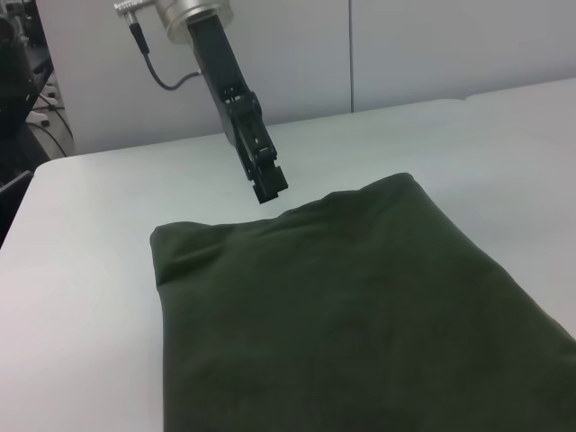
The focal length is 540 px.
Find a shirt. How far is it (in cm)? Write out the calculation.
Location: (342, 315)
Endpoints: (161, 302), (535, 302)
Size in the image = 535 - 161 = 374 px
Physical size ≈ 25.8 cm
Depth = focal length * physical size / size in the image = 540 * 25.8 / 374 = 37.3 cm
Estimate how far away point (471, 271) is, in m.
0.40
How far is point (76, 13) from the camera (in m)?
0.68
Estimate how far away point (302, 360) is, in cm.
32.9
